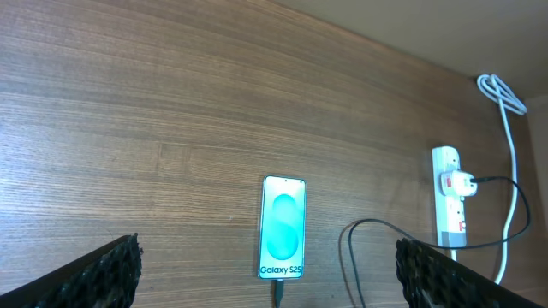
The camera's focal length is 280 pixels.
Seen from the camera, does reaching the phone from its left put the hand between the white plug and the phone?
no
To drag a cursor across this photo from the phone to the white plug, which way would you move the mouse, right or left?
right
